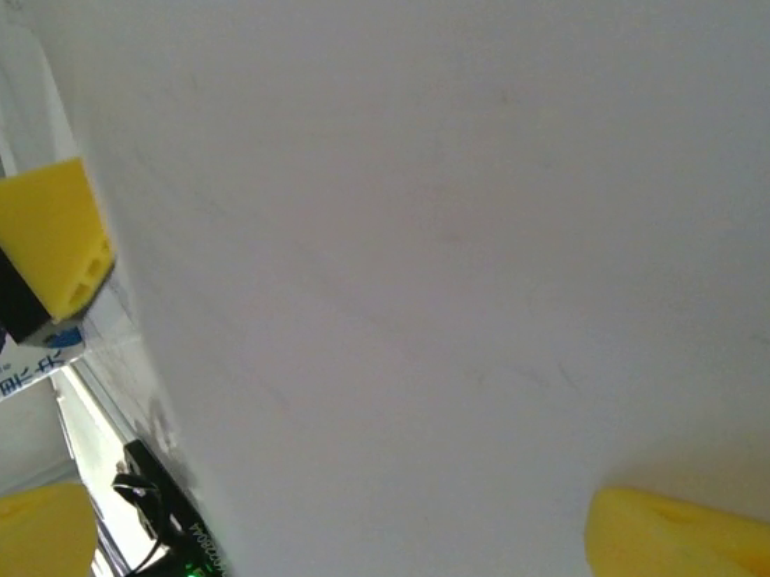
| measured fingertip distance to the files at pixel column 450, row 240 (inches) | 2 |
